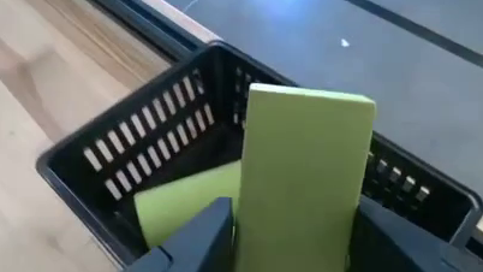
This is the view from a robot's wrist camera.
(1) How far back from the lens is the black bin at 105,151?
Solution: 199mm.
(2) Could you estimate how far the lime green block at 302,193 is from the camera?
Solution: 95mm.
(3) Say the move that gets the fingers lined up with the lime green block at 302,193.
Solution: 1mm right, 11mm up.
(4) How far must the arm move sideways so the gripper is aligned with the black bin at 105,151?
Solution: 88mm left.
